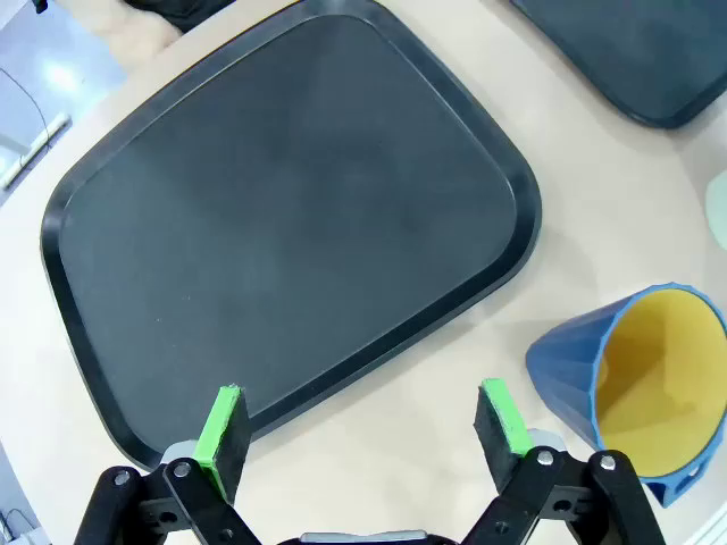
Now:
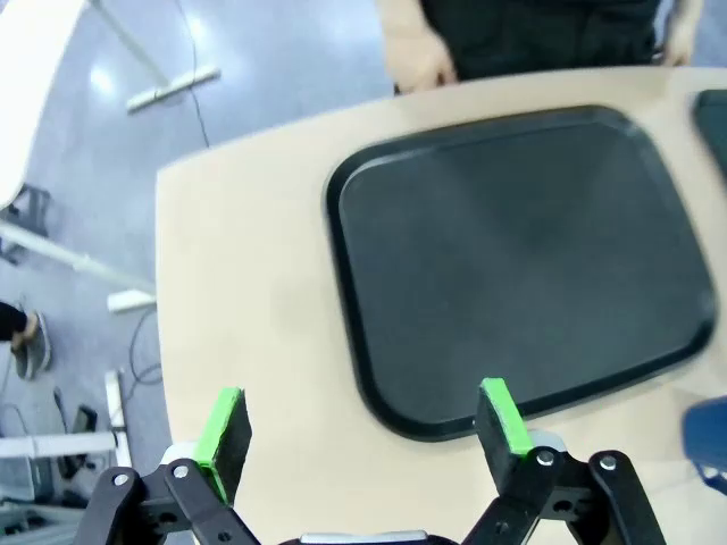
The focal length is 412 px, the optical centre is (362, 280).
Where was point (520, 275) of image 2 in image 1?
[229, 249]
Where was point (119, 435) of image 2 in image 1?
hidden
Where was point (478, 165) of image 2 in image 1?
[167, 140]
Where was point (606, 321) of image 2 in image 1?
[355, 267]
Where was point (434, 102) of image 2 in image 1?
[127, 93]
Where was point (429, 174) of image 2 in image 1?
[124, 175]
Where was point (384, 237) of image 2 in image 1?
[97, 264]
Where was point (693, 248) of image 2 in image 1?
[476, 117]
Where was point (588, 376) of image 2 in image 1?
[350, 346]
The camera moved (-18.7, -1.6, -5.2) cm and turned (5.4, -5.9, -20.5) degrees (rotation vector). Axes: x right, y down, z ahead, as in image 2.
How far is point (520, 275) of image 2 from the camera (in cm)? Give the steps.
Match in image 1: (229, 249)
Lens distortion: too large to triangulate
Depth ~ 32.8 cm
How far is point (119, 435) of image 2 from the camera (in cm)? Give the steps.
Match in image 1: hidden, so can't triangulate
Depth ~ 123.6 cm
